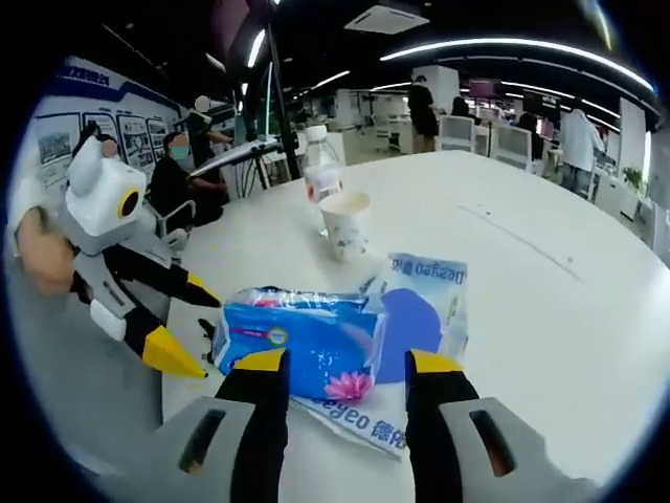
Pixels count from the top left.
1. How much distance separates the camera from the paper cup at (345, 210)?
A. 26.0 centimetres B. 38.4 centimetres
A
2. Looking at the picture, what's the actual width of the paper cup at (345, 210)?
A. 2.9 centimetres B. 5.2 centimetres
B
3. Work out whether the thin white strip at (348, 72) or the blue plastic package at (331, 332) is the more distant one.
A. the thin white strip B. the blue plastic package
A
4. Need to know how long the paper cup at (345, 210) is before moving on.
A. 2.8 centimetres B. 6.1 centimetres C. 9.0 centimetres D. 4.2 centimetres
C
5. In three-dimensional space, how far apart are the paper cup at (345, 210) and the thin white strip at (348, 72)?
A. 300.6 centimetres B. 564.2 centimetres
B
